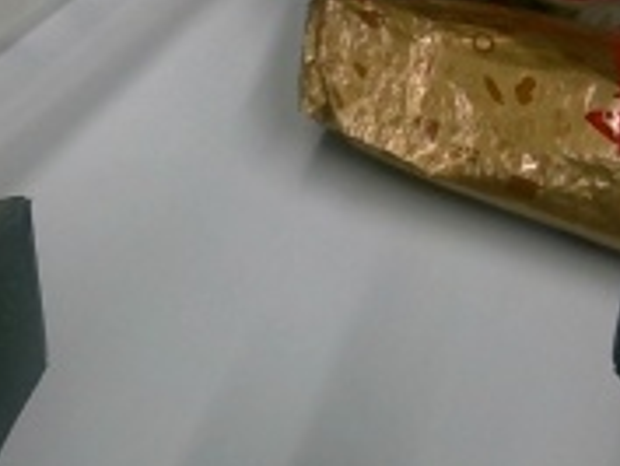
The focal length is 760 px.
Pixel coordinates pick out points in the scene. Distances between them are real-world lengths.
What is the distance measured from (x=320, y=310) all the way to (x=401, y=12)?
0.251 feet

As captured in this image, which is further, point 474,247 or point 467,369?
point 474,247

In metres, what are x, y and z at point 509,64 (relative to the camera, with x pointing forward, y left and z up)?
(0.184, -0.047, 0.040)

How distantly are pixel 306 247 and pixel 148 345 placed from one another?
1.76 inches

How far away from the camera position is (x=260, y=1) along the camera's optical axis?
231 mm

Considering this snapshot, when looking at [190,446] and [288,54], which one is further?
[288,54]

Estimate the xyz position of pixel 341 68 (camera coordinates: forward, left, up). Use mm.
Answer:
(183, -7, 39)

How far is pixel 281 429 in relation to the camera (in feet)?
0.49

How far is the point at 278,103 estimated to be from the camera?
20.6 cm

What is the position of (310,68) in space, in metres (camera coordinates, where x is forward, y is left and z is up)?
(0.182, 0.000, 0.039)

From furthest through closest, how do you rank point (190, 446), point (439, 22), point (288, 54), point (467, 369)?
point (288, 54) > point (439, 22) > point (467, 369) > point (190, 446)

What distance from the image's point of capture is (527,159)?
7.10 inches

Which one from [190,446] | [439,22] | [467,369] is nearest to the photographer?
[190,446]

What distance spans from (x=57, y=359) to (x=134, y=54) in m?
0.09

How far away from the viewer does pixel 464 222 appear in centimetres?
19.3

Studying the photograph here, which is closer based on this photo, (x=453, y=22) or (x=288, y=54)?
(x=453, y=22)

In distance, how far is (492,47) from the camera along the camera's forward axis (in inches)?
7.33

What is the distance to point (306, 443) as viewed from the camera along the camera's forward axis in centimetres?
14.9

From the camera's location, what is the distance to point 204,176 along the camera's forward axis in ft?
0.61

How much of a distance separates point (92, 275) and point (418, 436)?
0.251ft

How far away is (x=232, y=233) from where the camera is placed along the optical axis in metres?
0.18

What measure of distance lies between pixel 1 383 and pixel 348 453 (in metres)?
0.08

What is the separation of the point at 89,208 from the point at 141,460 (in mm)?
61
